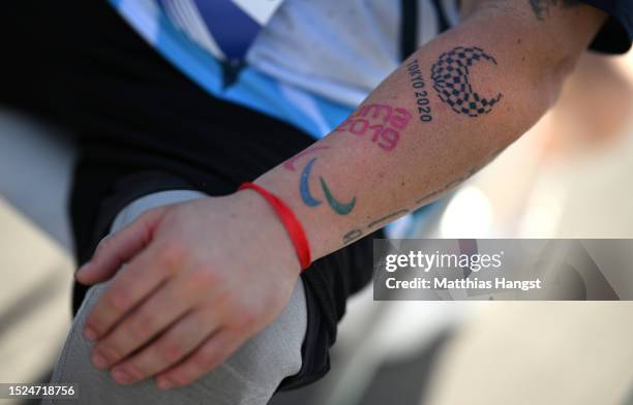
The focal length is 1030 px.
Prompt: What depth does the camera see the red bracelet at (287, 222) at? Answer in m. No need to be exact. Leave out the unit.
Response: 0.67

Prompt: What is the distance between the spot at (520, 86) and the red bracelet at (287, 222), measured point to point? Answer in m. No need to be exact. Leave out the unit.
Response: 0.21

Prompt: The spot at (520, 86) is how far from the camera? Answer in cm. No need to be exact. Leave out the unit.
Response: 74

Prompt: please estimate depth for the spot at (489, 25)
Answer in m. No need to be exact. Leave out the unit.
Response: 0.75

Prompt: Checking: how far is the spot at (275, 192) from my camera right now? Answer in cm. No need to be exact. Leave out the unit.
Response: 68

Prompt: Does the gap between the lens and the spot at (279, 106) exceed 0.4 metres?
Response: yep

